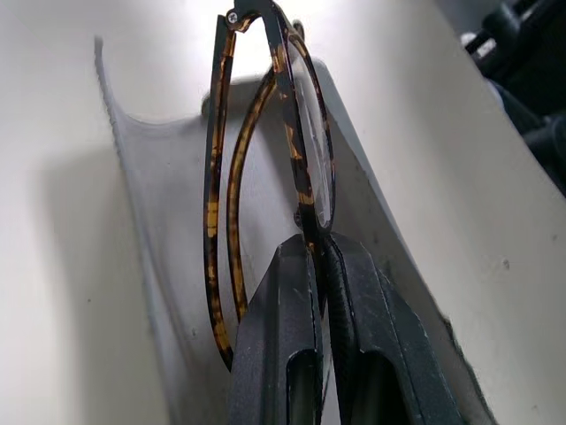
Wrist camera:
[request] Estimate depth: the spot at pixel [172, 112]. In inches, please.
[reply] 5.8
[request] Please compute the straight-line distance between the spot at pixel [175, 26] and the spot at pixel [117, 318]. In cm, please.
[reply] 13.3
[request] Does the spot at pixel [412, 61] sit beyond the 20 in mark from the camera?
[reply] no
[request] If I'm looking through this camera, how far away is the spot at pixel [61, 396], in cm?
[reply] 10.6
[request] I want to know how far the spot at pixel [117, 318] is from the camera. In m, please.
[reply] 0.116
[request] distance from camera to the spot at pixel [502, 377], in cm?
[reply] 14.1
